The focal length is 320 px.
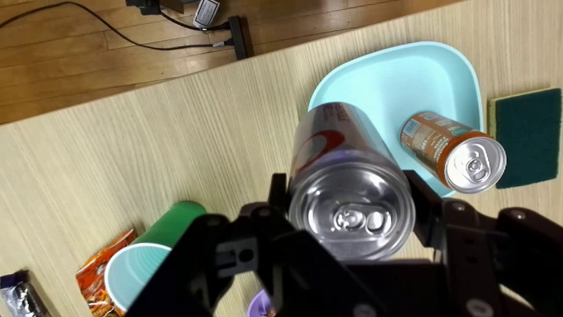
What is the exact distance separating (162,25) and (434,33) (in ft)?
3.006

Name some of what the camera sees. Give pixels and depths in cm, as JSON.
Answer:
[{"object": "silver soda can", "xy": [343, 141], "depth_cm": 15.2}, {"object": "light blue tray", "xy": [387, 83], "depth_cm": 36.3}]

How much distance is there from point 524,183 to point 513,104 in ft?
0.332

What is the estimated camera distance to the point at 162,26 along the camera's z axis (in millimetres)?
1025

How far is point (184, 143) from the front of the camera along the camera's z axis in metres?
0.388

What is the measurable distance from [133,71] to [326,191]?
110.8 centimetres

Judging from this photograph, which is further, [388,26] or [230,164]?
[230,164]

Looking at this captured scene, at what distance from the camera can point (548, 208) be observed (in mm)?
417

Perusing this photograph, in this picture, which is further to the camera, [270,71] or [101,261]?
[101,261]

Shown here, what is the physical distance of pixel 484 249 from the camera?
0.289ft

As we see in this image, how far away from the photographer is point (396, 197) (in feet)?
0.445

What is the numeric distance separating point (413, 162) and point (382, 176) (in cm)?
28.5

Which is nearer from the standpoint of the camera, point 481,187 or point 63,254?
point 481,187

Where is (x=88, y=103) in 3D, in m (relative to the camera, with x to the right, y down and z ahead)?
(-0.227, -0.059, 0.371)

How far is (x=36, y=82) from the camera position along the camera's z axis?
1.079m

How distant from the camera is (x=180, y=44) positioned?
1043 millimetres

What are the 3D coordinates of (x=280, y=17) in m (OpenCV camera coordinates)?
(-0.013, -0.438, 1.024)

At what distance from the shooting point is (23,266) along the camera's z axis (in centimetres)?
44.2
